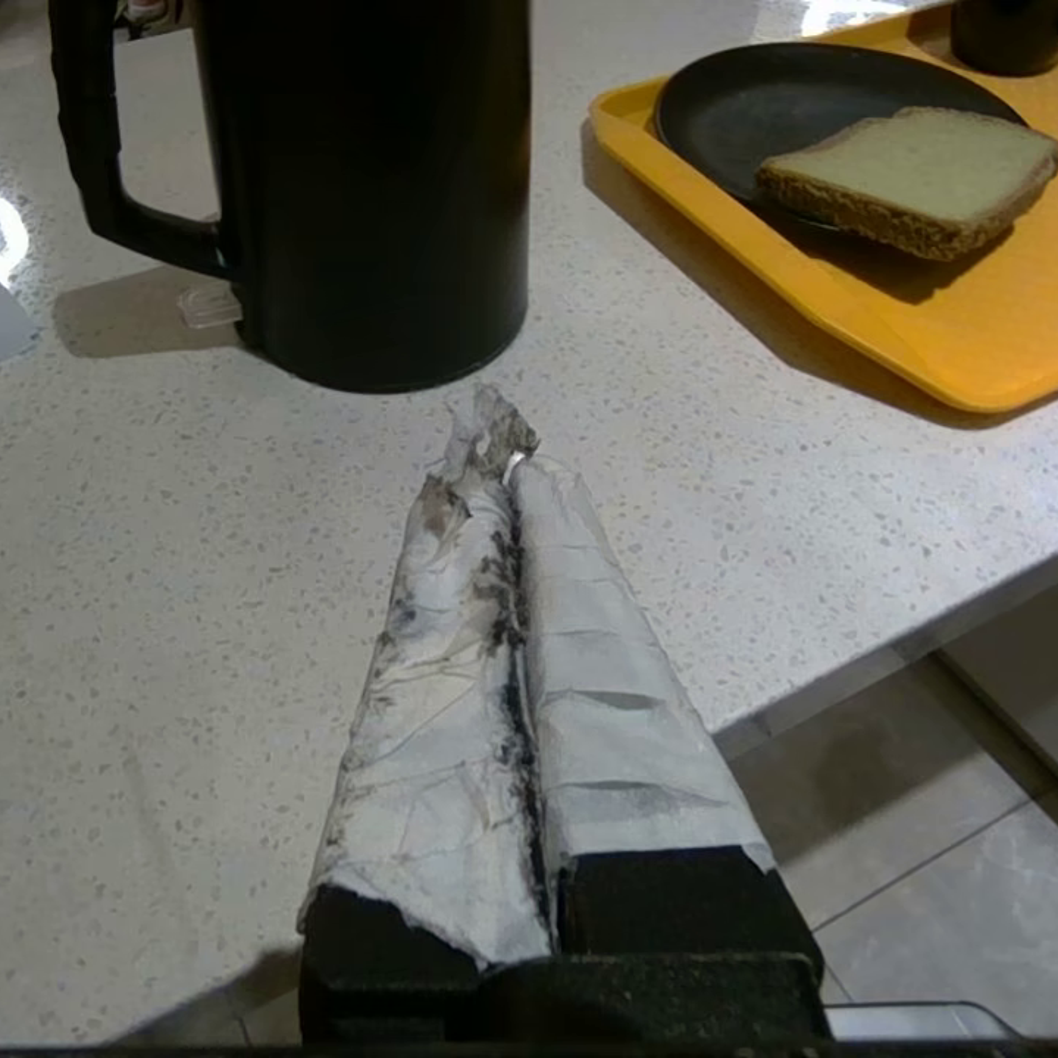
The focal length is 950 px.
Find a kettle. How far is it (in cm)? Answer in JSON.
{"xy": [366, 193], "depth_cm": 35.5}
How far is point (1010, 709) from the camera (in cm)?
119.3
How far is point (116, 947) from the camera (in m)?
0.279
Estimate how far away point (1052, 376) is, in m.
0.406
